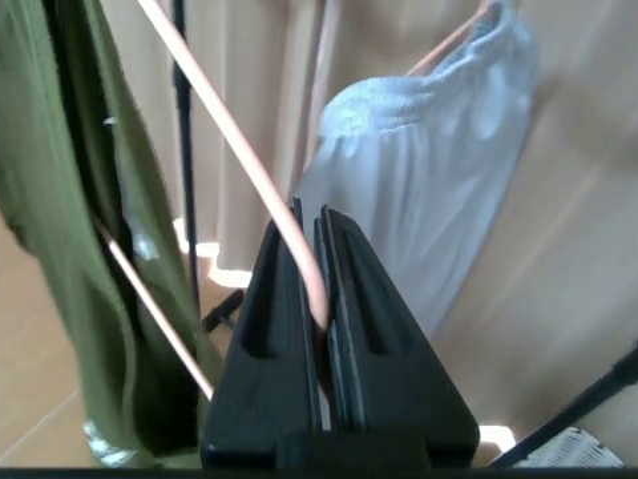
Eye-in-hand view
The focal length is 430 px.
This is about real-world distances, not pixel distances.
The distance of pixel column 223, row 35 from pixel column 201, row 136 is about 32.6 cm.
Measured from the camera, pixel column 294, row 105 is 86.9 cm away.
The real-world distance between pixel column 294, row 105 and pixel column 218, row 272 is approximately 67.6 cm.
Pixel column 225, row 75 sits 84.4 cm from the camera.
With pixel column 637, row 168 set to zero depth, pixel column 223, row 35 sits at 13.5 cm.
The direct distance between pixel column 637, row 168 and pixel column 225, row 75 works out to 69.3 cm.
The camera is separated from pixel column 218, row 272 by 136.5 cm.
